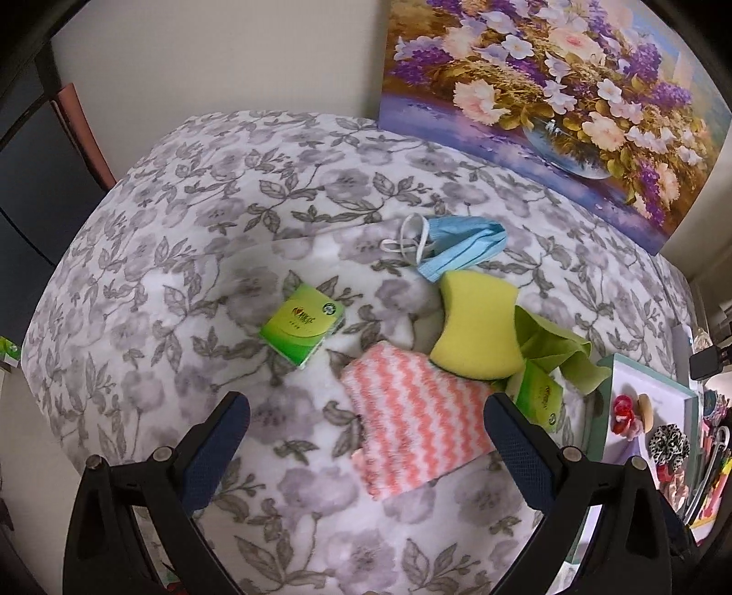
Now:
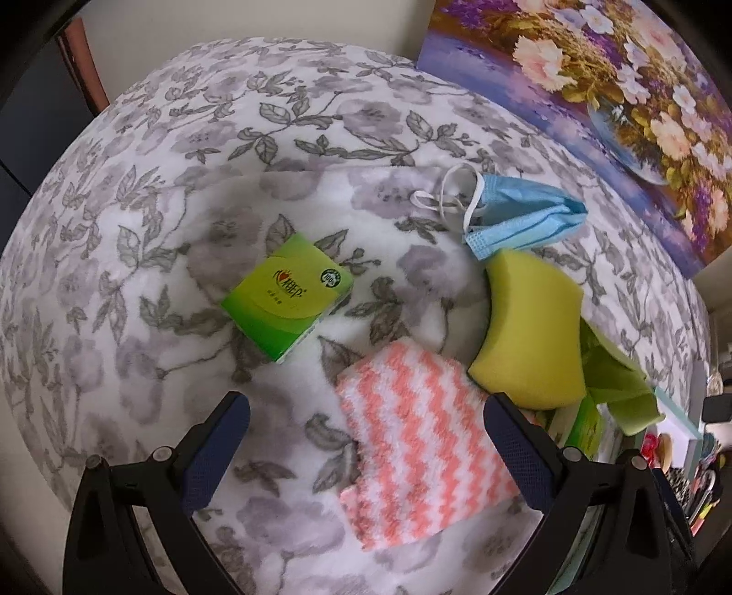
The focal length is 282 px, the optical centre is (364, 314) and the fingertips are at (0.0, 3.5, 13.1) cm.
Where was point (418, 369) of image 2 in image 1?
[392, 359]
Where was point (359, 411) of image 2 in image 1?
[357, 391]
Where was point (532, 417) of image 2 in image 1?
[487, 387]
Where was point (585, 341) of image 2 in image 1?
[529, 328]
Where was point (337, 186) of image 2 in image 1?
[326, 245]
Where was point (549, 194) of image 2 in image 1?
[476, 223]
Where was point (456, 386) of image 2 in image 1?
[421, 368]
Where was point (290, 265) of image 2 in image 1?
[301, 303]
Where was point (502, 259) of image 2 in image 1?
[446, 279]
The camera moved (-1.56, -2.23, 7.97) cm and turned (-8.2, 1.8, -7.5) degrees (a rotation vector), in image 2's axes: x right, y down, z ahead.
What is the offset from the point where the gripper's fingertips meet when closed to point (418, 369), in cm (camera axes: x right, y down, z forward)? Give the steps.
Same point in image 1: (392, 359)
Lens distortion: small
Corrected for the turn = (392, 359) rotated by (8.2, -1.8, 7.5) degrees = (379, 321)
Shift in y = 321 − 369 = -48 px
Pixels from centre = 321 − 314 = 7 px
Depth = (focal length × move down − pixels from centre × move ahead) ÷ shift = (282 × (-2.23) − 7 × 7.97) ÷ (-48) = (-628.86 − 55.79) ÷ (-48) = -684.65 ÷ (-48) = 14.3 cm
Right of the camera = (x − centre x) × depth ÷ focal length = (418 − 364) × 14.3 ÷ 282 = 2.7 cm
Down from the camera = (y − centre y) × depth ÷ focal length = (369 − 314) × 14.3 ÷ 282 = 2.8 cm
Offset = (right, down, depth) − fingertips = (2.7, 2.8, 14.3) − (0.0, 3.5, 13.1) = (2.7, -0.7, 1.2) cm
Between the fingers? maybe
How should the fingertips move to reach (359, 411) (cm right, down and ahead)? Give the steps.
Same point in image 1: (357, 391)
Lens distortion: small
Corrected for the turn = (357, 391) rotated by (8.2, -1.8, 7.5) degrees = (341, 347)
Shift in y = 347 − 411 = -64 px
Pixels from centre = 347 − 314 = 33 px
Depth = (focal length × move down − pixels from centre × move ahead) ÷ shift = (282 × (-2.23) − 33 × 7.97) ÷ (-64) = (-628.86 − 263.01) ÷ (-64) = -891.87 ÷ (-64) = 13.9 cm
Right of the camera ≈ -0.3 cm
Down from the camera ≈ 5.0 cm
Offset = (right, down, depth) − fingertips = (-0.3, 5.0, 13.9) − (0.0, 3.5, 13.1) = (-0.3, 1.5, 0.8) cm
Between the fingers? maybe
